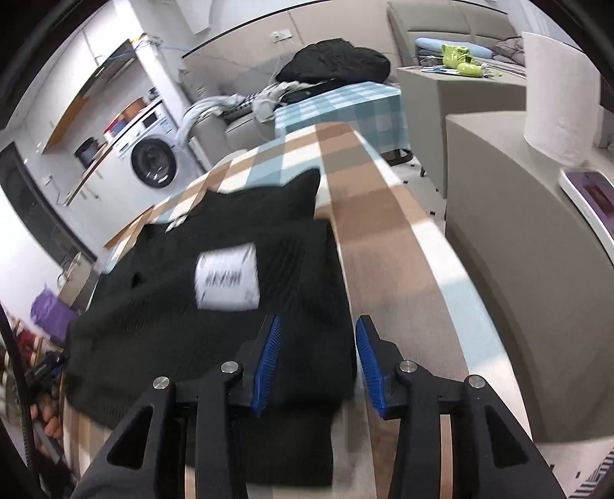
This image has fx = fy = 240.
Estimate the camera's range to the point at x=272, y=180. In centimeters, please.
Roughly 34 centimeters.
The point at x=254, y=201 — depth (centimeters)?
Somewhere near 30 centimeters.
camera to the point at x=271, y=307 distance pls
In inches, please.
Close to 7 inches.
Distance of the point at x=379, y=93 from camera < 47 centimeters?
No.
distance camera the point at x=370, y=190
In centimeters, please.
25 centimeters.
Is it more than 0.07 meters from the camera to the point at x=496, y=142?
Yes.
